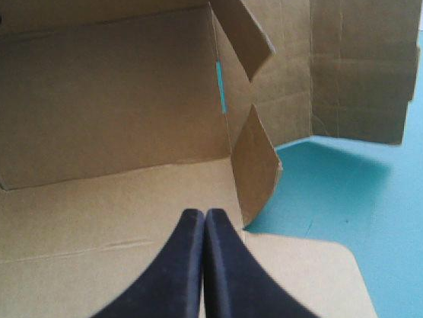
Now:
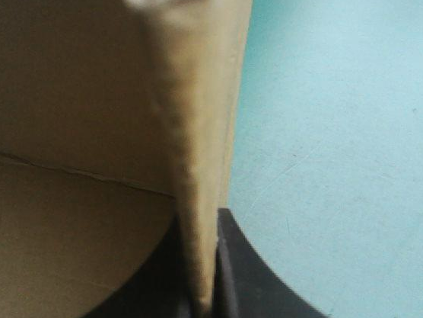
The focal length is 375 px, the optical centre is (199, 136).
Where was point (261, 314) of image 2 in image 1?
on the gripper
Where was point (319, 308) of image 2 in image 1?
[307, 221]
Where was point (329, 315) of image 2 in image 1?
[313, 223]
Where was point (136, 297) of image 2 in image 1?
on the gripper
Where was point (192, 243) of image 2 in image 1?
on the gripper
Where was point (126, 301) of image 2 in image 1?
on the gripper
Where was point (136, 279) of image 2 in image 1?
on the gripper
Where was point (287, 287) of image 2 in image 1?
on the gripper
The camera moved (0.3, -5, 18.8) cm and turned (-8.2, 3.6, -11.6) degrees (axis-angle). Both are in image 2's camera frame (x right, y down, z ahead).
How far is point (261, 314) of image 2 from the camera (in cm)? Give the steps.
In image 1: it moves with the camera, so can't triangulate
Estimated depth ≈ 6.6 cm
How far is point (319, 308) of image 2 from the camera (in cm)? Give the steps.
In image 1: (307, 221)
Lens distortion: small
With the camera's turn undone = (307, 221) rotated by (8.2, -3.6, 11.6) degrees = (267, 182)
Shift in y = 182 − 308 = -126 px
Pixels from centre = 182 − 136 = 46 px
Depth = (focal length × move down − pixels from centre × move ahead) / shift = (375 × (-5) − 46 × 18.8) / (-126) = (-1875 − 864.8) / (-126) = -2739.8 / (-126) = 21.7 cm
